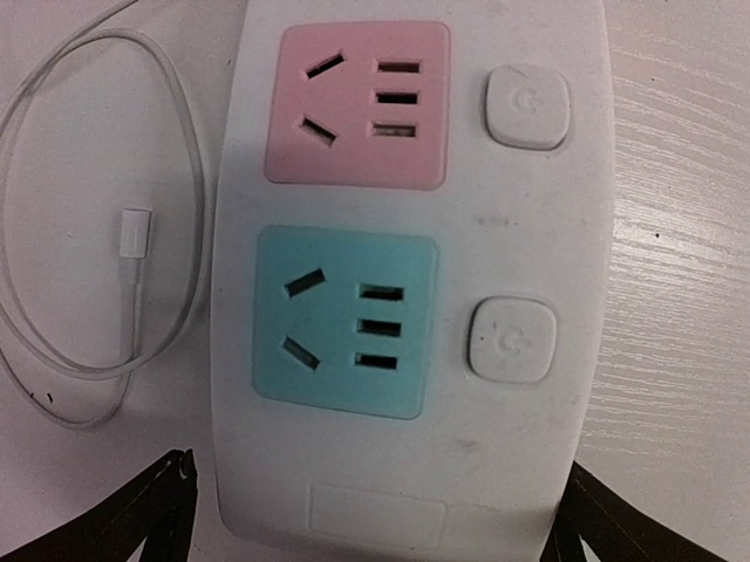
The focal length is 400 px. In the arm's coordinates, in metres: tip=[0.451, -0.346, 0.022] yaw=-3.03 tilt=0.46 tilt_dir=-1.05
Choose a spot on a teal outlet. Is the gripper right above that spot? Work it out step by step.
Teal outlet: pixel (345, 297)
Going straight down, the gripper lands at: (362, 479)
Gap right in the image ≈ 0.001 m
Gap up in the image ≈ 0.049 m
Image right, in the arm's axes = (cos(yaw), sin(yaw)) = (cos(-3.03), sin(-3.03)) = (-0.994, -0.111)
Image up, in the arm's axes = (-sin(yaw), cos(yaw)) = (0.111, -0.994)
Move = gap right × image right + gap up × image up = 0.001 × (-0.994, -0.111) + 0.049 × (0.111, -0.994) = (0.004, -0.049) m
Goal = tip + move = (0.451, -0.346) + (0.004, -0.049) = (0.455, -0.395) m
Length of the move = √(0.004² + (-0.049)²) = 0.049 m
Lined up (within 0.02 m)? 0.049 ≥ 0.02, so no
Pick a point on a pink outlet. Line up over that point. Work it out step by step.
Pink outlet: pixel (363, 88)
Going straight down, the gripper lands at: (362, 479)
Gap right in the image ≈ 0.006 m
Gap up in the image ≈ 0.086 m
Image right, in the arm's axes = (cos(yaw), sin(yaw)) = (cos(-3.03), sin(-3.03)) = (-0.994, -0.111)
Image up, in the arm's axes = (-sin(yaw), cos(yaw)) = (0.111, -0.994)
Move = gap right × image right + gap up × image up = 0.006 × (-0.994, -0.111) + 0.086 × (0.111, -0.994) = (0.004, -0.086) m
Goal = tip + move = (0.451, -0.346) + (0.004, -0.086) = (0.455, -0.432) m
Length of the move = √(0.004² + (-0.086)²) = 0.086 m
Already lined up (within 0.02 m)? 0.086 ≥ 0.02, so no
